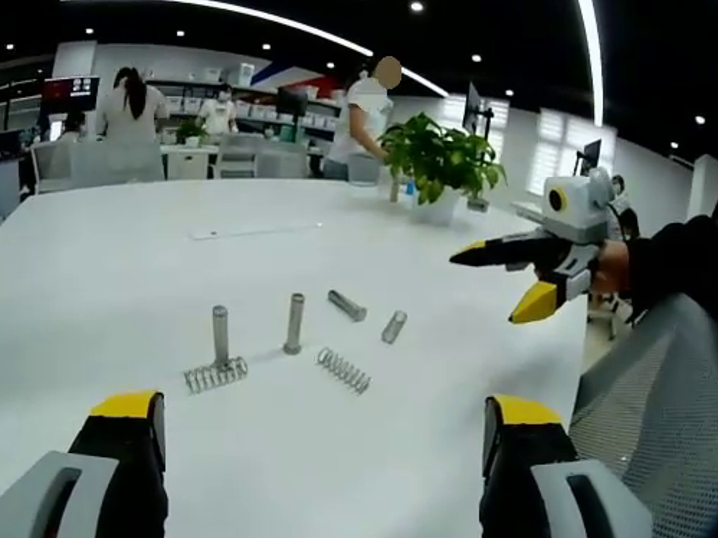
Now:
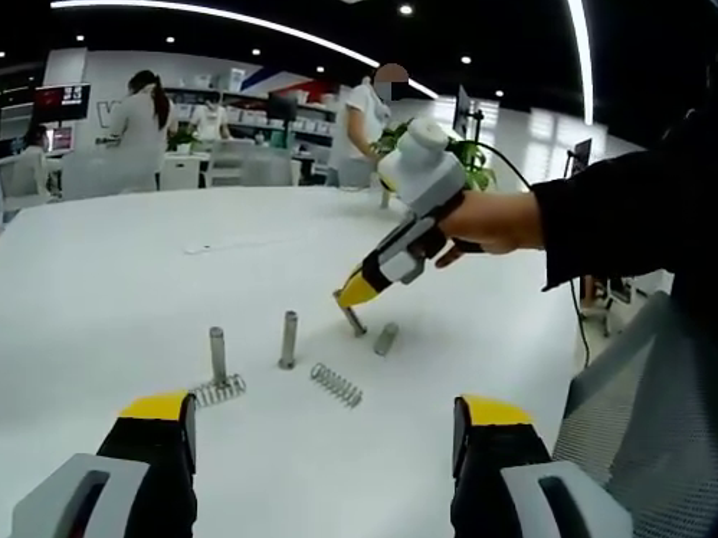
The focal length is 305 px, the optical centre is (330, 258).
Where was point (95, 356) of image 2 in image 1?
[95, 336]
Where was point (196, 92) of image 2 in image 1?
[205, 86]
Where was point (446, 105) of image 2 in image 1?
[456, 103]
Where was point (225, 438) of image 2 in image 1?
[225, 422]
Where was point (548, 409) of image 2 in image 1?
[558, 403]
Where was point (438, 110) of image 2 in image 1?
[447, 108]
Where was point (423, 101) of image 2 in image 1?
[432, 99]
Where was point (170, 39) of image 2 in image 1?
[180, 33]
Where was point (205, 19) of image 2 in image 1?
[214, 13]
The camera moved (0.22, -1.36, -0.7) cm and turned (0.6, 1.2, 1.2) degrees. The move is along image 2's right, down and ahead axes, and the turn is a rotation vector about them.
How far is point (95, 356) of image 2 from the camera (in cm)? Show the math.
In image 1: (95, 336)
Lens distortion: too large to triangulate
Estimated depth ≈ 22.5 cm
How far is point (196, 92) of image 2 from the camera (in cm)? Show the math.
In image 1: (205, 86)
Lens distortion: too large to triangulate
Estimated depth ≈ 436.9 cm
